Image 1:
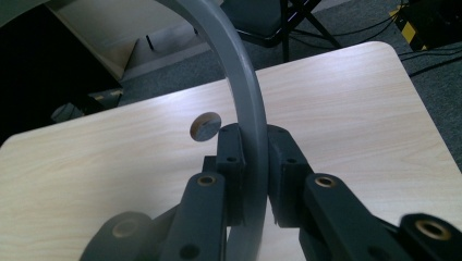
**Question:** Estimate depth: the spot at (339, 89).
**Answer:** roughly 11.2 inches

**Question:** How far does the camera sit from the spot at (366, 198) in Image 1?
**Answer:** roughly 8.4 inches

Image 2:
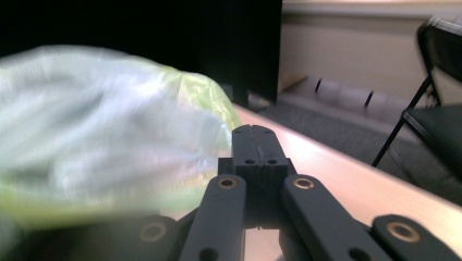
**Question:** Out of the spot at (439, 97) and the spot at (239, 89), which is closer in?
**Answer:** the spot at (439, 97)

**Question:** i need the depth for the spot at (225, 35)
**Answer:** roughly 65.1 inches

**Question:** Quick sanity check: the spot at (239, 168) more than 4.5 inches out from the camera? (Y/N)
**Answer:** N

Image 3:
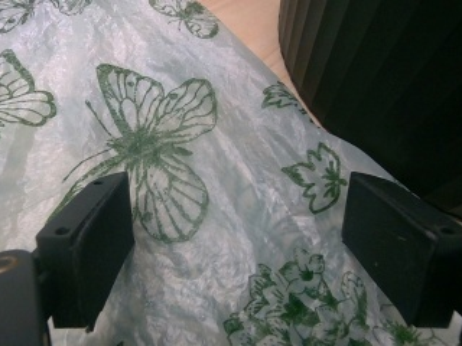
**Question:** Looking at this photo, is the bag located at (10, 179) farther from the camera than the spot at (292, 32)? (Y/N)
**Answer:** N

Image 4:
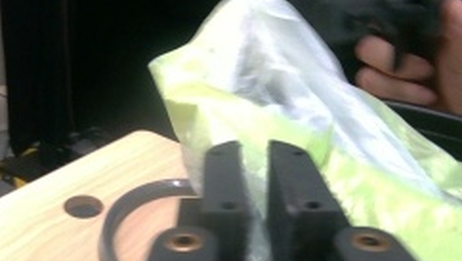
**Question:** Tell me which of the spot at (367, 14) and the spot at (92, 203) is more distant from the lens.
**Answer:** the spot at (92, 203)

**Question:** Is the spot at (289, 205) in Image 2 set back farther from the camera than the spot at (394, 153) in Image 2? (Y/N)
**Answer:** N

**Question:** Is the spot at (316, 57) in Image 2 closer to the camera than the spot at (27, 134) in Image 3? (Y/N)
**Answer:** N

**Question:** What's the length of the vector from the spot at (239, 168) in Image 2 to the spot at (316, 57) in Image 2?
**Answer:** roughly 67.3 inches

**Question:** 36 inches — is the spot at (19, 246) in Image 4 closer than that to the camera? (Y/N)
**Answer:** Y

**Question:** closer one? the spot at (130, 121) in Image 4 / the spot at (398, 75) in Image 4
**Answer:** the spot at (398, 75) in Image 4

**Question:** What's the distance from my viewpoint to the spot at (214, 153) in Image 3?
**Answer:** roughly 4.8 inches

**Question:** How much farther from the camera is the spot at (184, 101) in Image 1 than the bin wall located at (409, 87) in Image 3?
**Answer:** 11.3 inches

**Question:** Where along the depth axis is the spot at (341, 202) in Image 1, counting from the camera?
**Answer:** roughly 2.4 inches

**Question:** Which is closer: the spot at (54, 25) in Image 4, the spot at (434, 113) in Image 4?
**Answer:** the spot at (434, 113) in Image 4

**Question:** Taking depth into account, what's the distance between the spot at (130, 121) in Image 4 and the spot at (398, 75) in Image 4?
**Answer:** roughly 56.0 inches

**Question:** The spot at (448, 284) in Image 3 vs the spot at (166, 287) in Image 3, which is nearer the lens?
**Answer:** the spot at (448, 284) in Image 3

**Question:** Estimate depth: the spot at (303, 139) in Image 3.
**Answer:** roughly 5.0 inches

